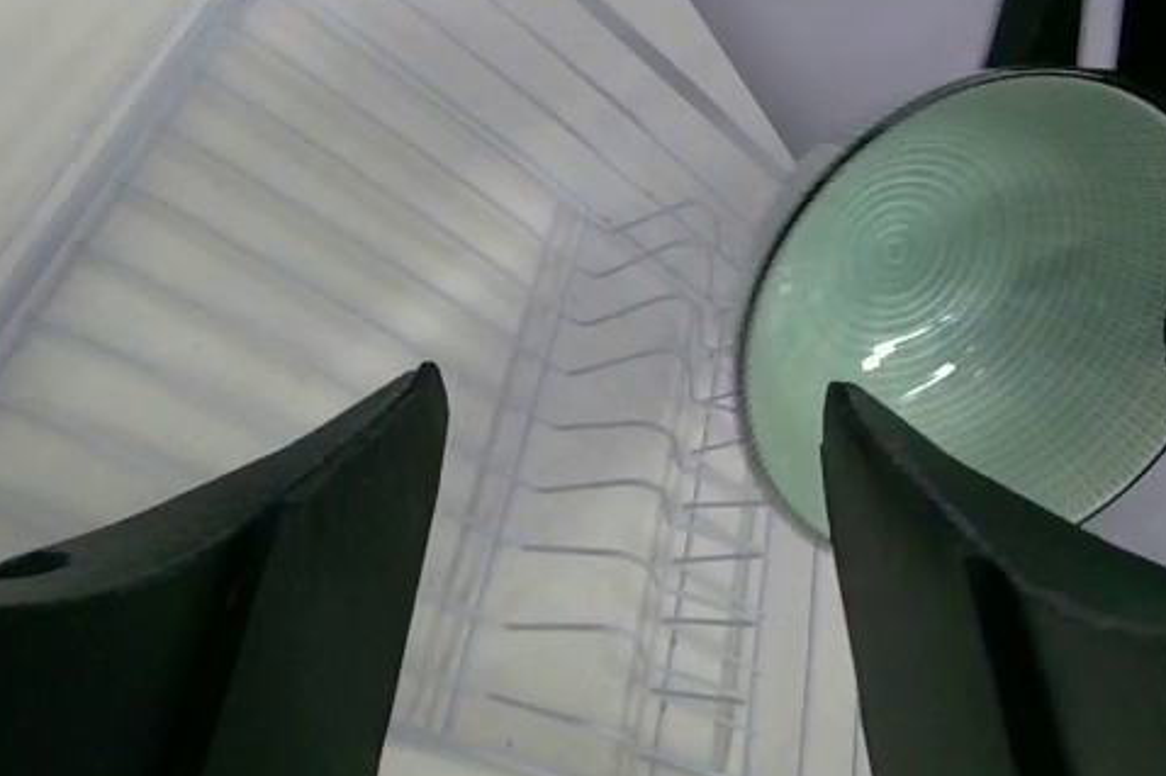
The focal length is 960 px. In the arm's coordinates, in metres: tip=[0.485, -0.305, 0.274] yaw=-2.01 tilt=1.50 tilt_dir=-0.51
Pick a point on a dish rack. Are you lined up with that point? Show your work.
Dish rack: at (368, 169)
Spot straight below the gripper: (106, 651)
Error right in the picture ≈ 0.043 m
Error up in the picture ≈ 0.221 m
Picture right, in the arm's axes = (cos(yaw), sin(yaw)) = (cos(-2.01), sin(-2.01)) = (-0.425, -0.905)
Picture up, in the arm's axes = (-sin(yaw), cos(yaw)) = (0.905, -0.425)
Move = error right * picture right + error up * picture up = 0.043 * (-0.425, -0.905) + 0.221 * (0.905, -0.425) = (0.182, -0.133) m
New position = tip + move = (0.485, -0.305) + (0.182, -0.133) = (0.667, -0.438) m
Distance to move = sqrt(0.182^2 + (-0.133)^2) = 0.225 m
Lined up (within 0.02 m)? 0.225 >= 0.02, so no
